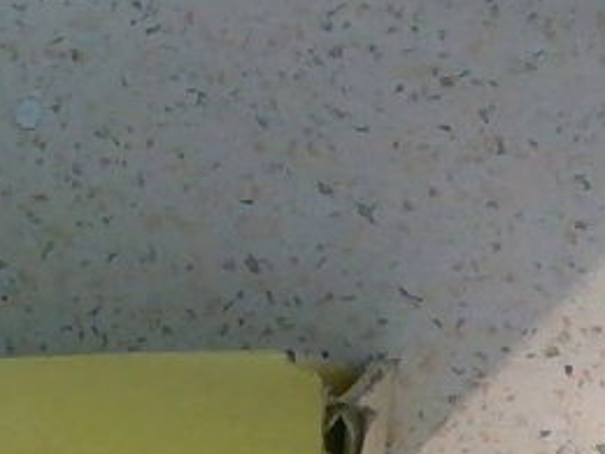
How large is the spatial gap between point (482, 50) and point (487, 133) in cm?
2.1

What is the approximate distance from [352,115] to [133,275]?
7.0cm

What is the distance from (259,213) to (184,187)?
2.1 centimetres

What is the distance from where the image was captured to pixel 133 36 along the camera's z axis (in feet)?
0.783

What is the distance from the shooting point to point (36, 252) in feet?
0.784

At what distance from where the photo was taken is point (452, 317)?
22.7 centimetres

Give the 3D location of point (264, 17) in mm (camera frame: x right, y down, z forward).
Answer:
(-10, -54, 235)

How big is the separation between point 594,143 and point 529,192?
0.020 m

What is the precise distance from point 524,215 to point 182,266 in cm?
8.7

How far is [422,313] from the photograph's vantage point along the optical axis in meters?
0.228

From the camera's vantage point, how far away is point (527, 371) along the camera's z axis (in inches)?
8.86

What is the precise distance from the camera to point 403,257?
0.229 metres

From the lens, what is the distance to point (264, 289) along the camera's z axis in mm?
232

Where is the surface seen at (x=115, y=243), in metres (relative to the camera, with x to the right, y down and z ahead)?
(-0.049, 0.004, 0.237)

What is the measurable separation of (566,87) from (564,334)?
61 mm

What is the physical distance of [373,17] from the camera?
232 mm

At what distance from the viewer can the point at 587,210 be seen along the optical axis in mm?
225

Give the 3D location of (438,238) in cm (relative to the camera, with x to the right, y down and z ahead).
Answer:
(3.4, 0.3, 22.8)
